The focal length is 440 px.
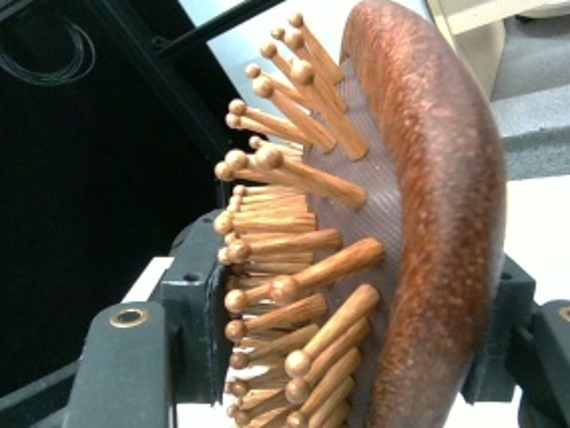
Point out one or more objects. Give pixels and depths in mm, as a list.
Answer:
- brush (428,236): 59 mm

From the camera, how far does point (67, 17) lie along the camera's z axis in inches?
49.69

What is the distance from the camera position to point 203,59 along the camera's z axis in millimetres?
1318

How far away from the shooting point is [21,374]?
1169 mm

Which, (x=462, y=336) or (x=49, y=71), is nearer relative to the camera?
(x=462, y=336)

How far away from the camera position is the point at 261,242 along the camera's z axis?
0.086 m

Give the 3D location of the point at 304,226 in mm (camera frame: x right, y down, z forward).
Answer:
(4, 3, 94)

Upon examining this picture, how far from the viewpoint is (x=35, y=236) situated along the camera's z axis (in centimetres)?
120.2

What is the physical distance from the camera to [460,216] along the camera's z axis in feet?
0.186

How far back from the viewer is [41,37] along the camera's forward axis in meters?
1.217

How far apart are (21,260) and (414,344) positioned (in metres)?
1.336

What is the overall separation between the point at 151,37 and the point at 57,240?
0.649 m

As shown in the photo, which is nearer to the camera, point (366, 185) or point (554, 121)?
point (366, 185)

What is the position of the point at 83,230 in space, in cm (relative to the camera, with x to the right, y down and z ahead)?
(-59.5, 4.8, 129.6)

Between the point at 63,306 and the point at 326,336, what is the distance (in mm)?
1365

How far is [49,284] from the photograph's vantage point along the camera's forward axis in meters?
1.228

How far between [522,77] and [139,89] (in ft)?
4.161

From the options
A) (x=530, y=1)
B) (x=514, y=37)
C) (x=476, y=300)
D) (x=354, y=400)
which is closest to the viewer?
(x=476, y=300)
